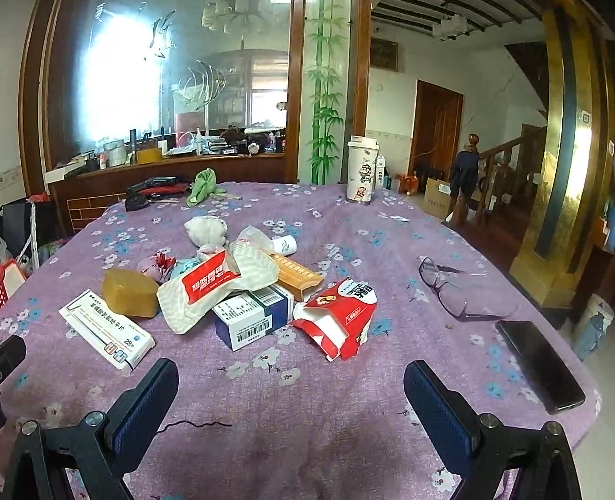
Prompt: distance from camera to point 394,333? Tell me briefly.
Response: Looks like 27.3 cm.

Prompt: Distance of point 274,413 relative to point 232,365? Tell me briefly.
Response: It's about 6.5 cm.

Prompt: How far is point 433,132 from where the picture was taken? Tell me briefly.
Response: It's about 424.9 cm away.

